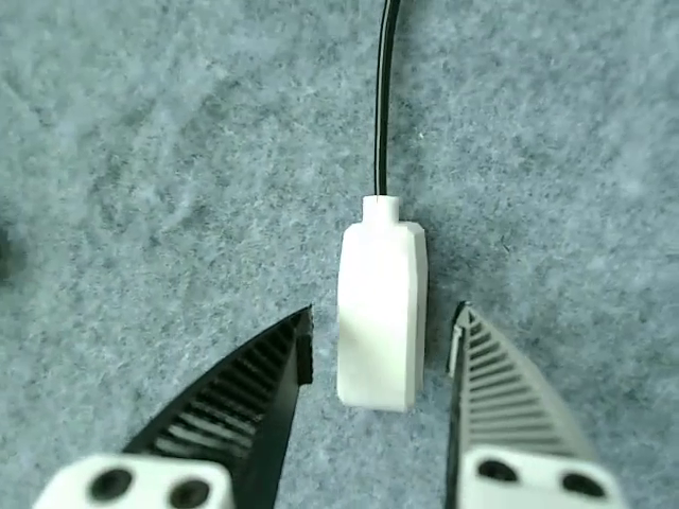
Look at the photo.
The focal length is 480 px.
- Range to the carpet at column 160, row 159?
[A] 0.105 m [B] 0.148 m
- [B] 0.148 m
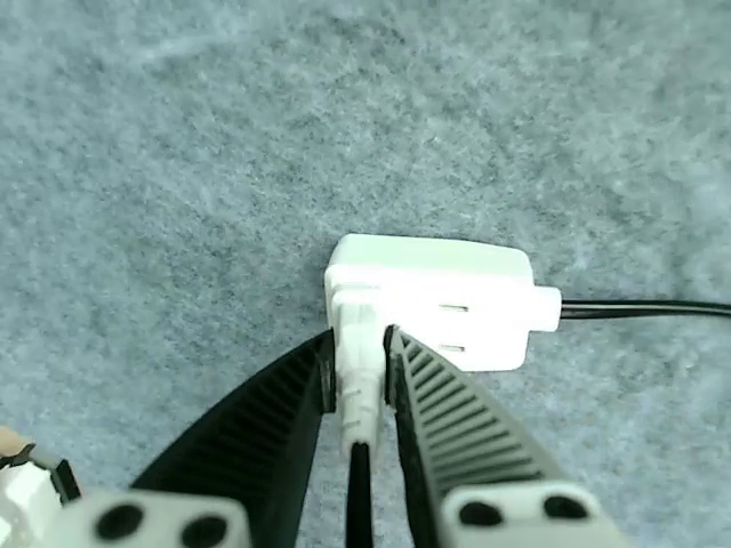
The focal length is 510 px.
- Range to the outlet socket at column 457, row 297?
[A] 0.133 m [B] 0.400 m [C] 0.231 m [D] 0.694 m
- [A] 0.133 m
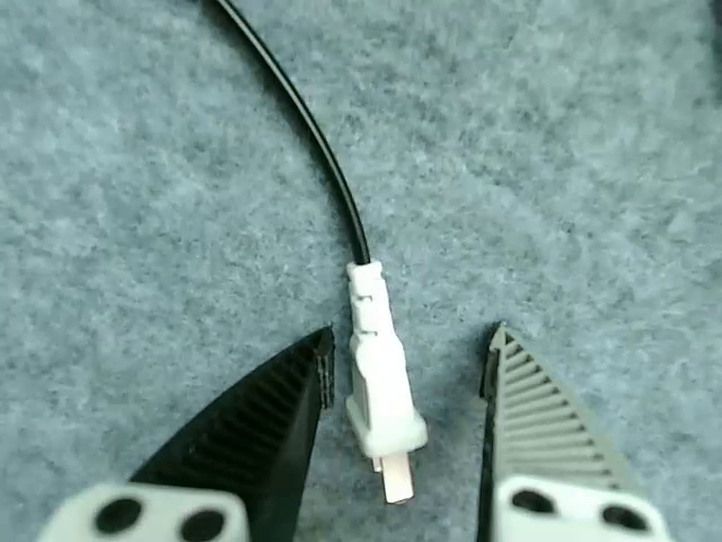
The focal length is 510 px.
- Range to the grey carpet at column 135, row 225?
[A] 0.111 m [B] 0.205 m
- [A] 0.111 m
